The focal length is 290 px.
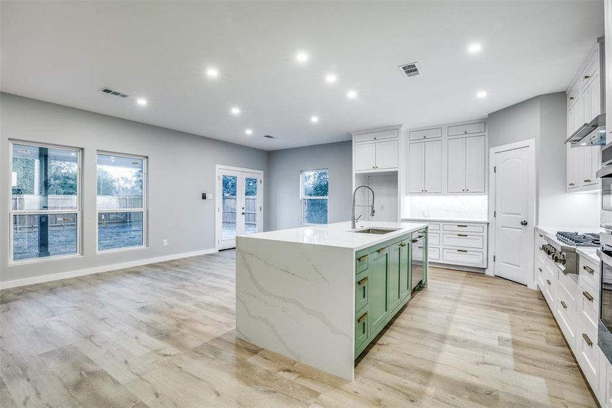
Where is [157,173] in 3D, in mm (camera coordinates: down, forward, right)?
(-638, 5902, -3055)

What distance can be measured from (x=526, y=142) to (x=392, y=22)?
10.4ft

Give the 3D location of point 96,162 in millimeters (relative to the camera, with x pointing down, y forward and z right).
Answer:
(-720, 5016, -3680)

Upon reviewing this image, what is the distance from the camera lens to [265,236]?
2525 millimetres

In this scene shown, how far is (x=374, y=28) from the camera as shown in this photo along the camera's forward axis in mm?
2531

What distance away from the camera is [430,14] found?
2350 mm

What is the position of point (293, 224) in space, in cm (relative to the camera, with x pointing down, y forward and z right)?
(59, 821, -37)

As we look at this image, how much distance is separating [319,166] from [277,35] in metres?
5.08

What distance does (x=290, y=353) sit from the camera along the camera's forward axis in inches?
89.2

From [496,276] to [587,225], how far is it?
1.48m

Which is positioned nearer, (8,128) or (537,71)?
(537,71)

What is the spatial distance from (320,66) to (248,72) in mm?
852

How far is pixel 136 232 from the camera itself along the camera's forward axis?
225 inches

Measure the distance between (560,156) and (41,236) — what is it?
7798 mm

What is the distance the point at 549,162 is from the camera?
3992mm

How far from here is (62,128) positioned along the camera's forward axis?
462cm

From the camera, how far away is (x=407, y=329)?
2.80 m

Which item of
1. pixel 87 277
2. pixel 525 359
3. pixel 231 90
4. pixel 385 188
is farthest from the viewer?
pixel 385 188

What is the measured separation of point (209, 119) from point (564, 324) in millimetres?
5649

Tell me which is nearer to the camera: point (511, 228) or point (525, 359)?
point (525, 359)

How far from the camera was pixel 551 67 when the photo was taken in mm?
3252

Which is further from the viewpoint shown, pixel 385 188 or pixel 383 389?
pixel 385 188

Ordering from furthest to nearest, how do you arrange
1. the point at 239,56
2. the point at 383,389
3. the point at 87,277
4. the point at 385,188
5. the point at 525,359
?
the point at 385,188 → the point at 87,277 → the point at 239,56 → the point at 525,359 → the point at 383,389
